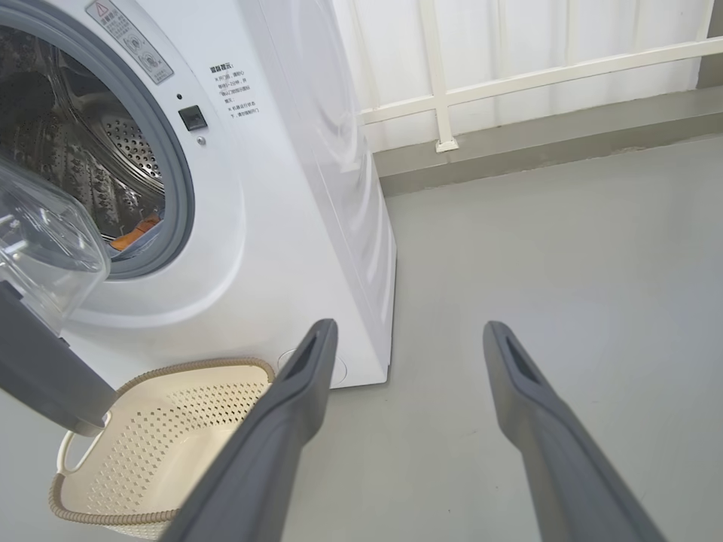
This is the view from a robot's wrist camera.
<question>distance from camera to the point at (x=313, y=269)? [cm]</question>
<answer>44.6</answer>
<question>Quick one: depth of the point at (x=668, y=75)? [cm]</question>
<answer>94.4</answer>
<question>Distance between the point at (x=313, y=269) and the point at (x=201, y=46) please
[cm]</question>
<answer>24.2</answer>
